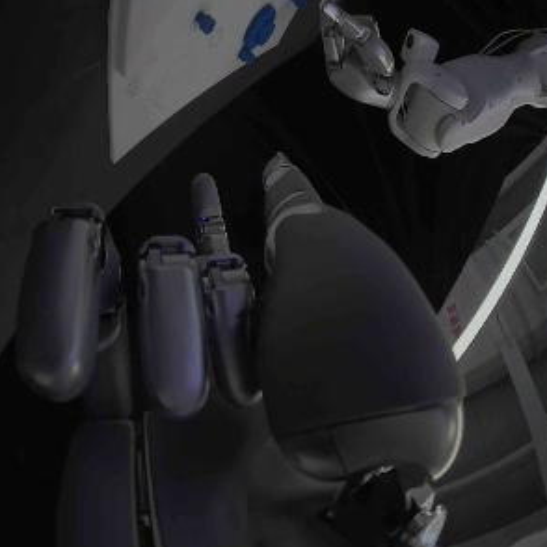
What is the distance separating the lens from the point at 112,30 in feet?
0.375

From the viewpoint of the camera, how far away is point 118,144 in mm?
215

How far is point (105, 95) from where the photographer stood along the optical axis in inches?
6.29

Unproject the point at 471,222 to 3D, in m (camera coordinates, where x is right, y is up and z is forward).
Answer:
(0.983, 0.172, 1.005)

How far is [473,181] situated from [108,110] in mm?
1349

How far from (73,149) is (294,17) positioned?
44.8cm

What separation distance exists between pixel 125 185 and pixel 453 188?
3.960 ft

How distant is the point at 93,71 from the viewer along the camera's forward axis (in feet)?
0.430

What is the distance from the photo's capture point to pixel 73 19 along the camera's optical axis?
0.286 feet

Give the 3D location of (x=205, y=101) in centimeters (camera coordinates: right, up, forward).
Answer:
(-11.1, 22.0, 35.5)

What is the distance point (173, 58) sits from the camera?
19.4cm

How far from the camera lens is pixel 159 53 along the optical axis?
152 mm

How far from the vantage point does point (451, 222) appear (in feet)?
3.229

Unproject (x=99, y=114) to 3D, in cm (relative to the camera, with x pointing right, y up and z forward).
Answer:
(-15.4, 10.7, 16.9)

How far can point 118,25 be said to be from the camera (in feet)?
0.362

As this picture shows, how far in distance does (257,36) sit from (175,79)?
14.4 centimetres
